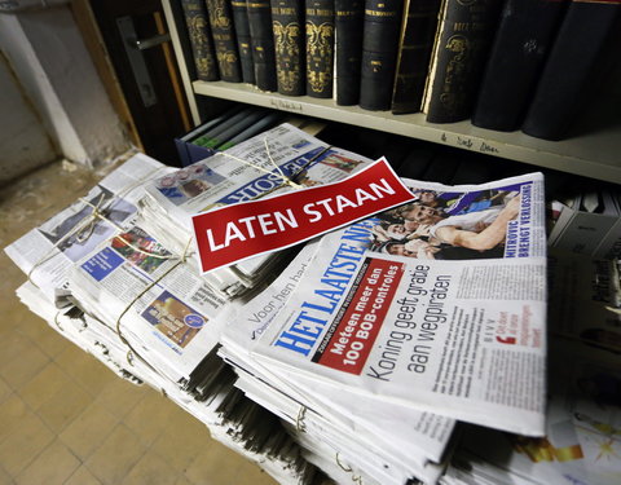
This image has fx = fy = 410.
<question>real length of the red sign at x=295, y=216?</question>
<answer>around 30.9 centimeters</answer>
<question>the newspaper at x=430, y=305 how wide</question>
<answer>around 27.3 centimeters</answer>
<question>Which is more close to camera, the newspaper at x=430, y=305 or the red sign at x=295, y=216?</question>
<answer>the newspaper</answer>
<question>Estimate the camera's range to the stack of newspaper at x=242, y=185.</question>
<answer>around 63.7 centimeters</answer>
